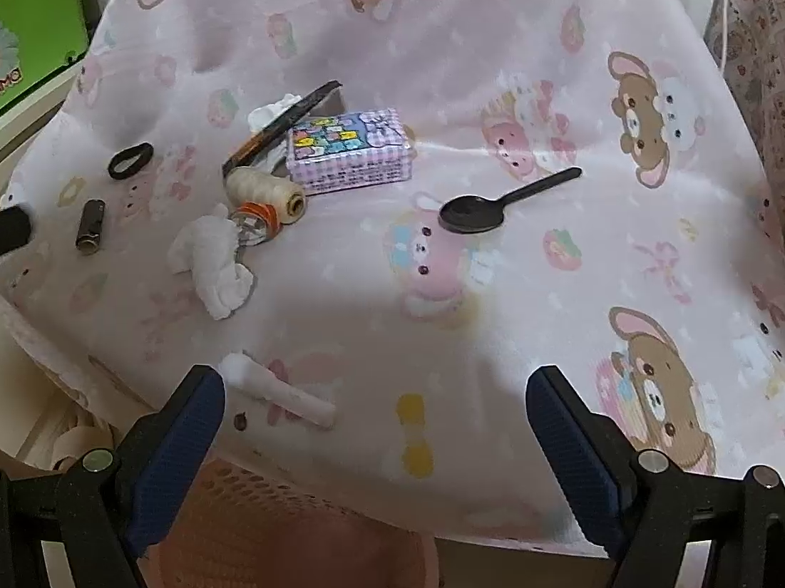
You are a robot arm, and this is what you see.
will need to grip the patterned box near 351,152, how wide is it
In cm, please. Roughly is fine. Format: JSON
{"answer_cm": 7}
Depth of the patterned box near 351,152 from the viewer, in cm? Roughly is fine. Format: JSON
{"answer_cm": 25}
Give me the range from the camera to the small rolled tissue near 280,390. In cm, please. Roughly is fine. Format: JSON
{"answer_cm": 17}
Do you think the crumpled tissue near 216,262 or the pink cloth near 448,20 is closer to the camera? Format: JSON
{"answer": "crumpled tissue"}
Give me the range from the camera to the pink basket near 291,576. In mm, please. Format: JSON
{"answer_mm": 433}
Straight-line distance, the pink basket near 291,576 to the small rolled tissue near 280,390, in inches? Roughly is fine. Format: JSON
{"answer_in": 17}
